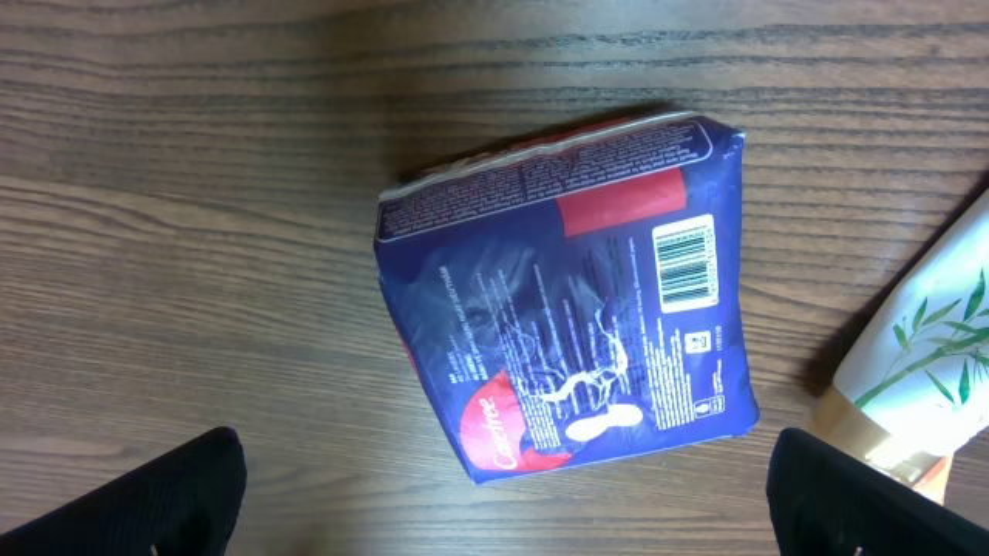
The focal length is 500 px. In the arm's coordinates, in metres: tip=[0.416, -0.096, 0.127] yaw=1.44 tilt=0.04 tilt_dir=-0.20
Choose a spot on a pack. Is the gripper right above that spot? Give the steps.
Pack: at (558, 244)
Spot straight below the gripper: (494, 274)
Gap right in the image ≈ 0.019 m
Gap up in the image ≈ 0.011 m
Image right, in the arm's axes = (cos(yaw), sin(yaw)) = (cos(1.44), sin(1.44)) = (0.130, 0.991)
Image up, in the arm's axes = (-sin(yaw), cos(yaw)) = (-0.991, 0.130)
Move = gap right × image right + gap up × image up = 0.019 × (0.130, 0.991) + 0.011 × (-0.991, 0.130) = (-0.008, 0.020) m
Target = tip + move = (0.416, -0.096) + (-0.008, 0.020) = (0.408, -0.076) m
Length of the move = √((-0.008)² + 0.020²) = 0.022 m
Lined up (within 0.02 m)? 0.022 ≥ 0.02, so no
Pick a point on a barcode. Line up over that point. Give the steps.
Barcode: at (682, 238)
Spot straight below the gripper: (494, 274)
Gap right in the image ≈ 0.057 m
Gap up in the image ≈ 0.014 m
Image right, in the arm's axes = (cos(yaw), sin(yaw)) = (cos(1.44), sin(1.44)) = (0.130, 0.991)
Image up, in the arm's axes = (-sin(yaw), cos(yaw)) = (-0.991, 0.130)
Move = gap right × image right + gap up × image up = 0.057 × (0.130, 0.991) + 0.014 × (-0.991, 0.130) = (-0.006, 0.058) m
Target = tip + move = (0.416, -0.096) + (-0.006, 0.058) = (0.410, -0.038) m
Length of the move = √((-0.006)² + 0.058²) = 0.058 m
Lined up before the move (within 0.02 m)? 0.058 ≥ 0.02, so no
